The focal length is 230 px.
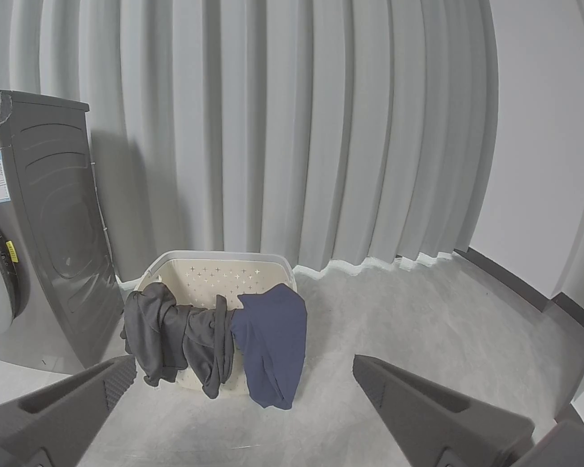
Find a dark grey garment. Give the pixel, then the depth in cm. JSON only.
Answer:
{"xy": [172, 336], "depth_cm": 41.5}

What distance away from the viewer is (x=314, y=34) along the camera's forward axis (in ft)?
2.794

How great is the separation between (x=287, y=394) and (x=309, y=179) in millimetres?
889

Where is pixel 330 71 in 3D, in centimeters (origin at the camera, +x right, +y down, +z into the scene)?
(19.1, -69.1, 90.2)

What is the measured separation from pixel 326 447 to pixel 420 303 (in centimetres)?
84.5

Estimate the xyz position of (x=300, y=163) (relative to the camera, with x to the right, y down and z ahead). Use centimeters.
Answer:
(4.5, -30.7, 102.2)

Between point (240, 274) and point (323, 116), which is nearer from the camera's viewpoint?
point (240, 274)

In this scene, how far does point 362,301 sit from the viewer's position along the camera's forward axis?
1073 mm

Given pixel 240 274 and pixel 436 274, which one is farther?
pixel 436 274

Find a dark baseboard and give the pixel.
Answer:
(527,291)

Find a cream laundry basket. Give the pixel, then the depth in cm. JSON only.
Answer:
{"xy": [203, 277], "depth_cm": 67.8}

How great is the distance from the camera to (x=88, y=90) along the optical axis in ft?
1.937

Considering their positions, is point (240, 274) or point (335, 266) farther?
point (335, 266)

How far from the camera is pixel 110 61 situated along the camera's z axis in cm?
61.2

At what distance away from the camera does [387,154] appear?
1.157m

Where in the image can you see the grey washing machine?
(6, 230)

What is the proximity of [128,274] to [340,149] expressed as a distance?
1148mm

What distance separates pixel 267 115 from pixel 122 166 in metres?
0.657

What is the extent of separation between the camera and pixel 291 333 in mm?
439

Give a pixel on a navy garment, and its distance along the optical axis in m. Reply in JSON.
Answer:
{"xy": [271, 339], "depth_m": 0.421}

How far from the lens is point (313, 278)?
48.09 inches

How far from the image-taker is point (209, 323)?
0.435 meters
